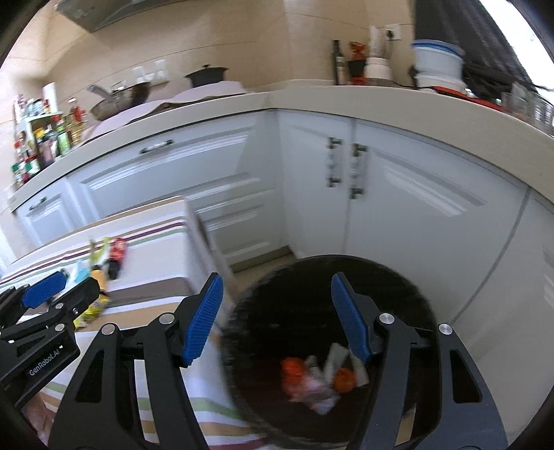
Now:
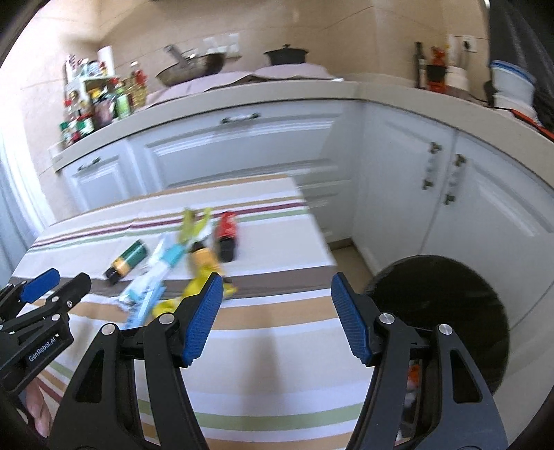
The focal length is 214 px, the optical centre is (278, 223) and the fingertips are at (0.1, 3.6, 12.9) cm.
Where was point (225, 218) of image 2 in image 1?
[115, 244]
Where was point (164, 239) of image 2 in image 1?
[77, 266]
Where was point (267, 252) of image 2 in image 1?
[141, 269]
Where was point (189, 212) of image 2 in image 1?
[91, 243]
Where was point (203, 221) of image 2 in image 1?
[102, 249]
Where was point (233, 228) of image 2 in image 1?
[118, 252]
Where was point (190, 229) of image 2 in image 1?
[93, 257]
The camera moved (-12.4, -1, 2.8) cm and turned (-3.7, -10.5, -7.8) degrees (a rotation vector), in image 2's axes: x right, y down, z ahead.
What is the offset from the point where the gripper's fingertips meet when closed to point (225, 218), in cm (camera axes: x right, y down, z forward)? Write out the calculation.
Match in image 1: (115, 244)
Lens distortion: too large to triangulate
Estimated depth ≈ 25.5 cm
Right of the camera = (x − centre x) × depth / focal length = (225 − 278) × 25.5 / 214 = -6.3 cm
Down from the camera = (y − centre y) × depth / focal length = (218 − 223) × 25.5 / 214 = -0.6 cm
Offset = (right, down, depth) − fingertips = (-6.3, -0.6, 25.5) − (0.1, 3.6, 12.9) = (-6.4, -4.2, 12.6) cm
If I closed now, would that point be between the fingertips? no
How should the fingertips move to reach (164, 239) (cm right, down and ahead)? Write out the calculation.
Match in image 1: (77, 266)
Lens distortion: too large to triangulate
Estimated depth ≈ 23.5 cm
Right of the camera ≈ -13.9 cm
Down from the camera ≈ 2.0 cm
Offset = (right, down, depth) − fingertips = (-13.9, 2.0, 23.5) − (0.1, 3.6, 12.9) = (-14.0, -1.6, 10.6) cm
If I closed now, would that point be between the fingertips? no
